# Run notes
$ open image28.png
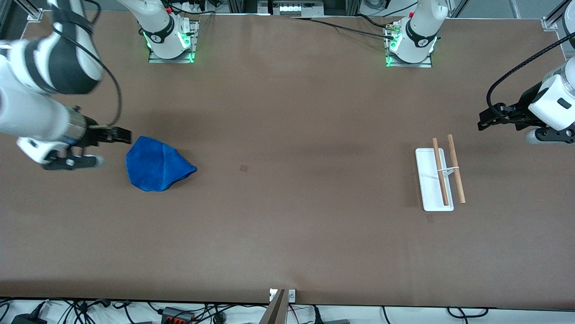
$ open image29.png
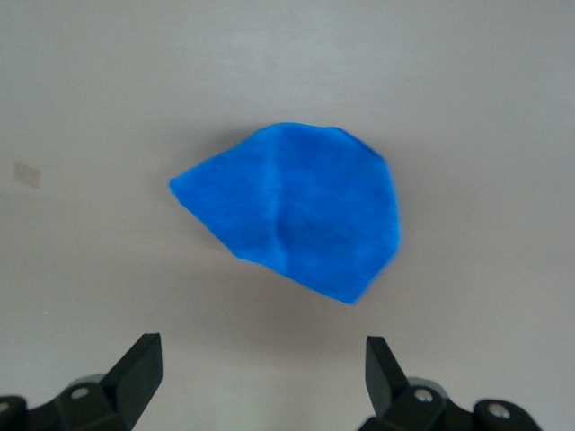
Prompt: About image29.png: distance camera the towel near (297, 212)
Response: 40.7 centimeters

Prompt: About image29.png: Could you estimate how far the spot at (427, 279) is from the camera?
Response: 43.9 centimeters

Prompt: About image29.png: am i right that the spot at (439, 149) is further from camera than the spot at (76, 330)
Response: No

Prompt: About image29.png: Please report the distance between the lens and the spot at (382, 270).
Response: 43.4 centimeters

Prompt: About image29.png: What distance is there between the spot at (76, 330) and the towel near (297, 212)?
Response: 34.3 centimeters

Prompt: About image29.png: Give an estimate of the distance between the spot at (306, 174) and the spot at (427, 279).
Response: 20.7 centimeters

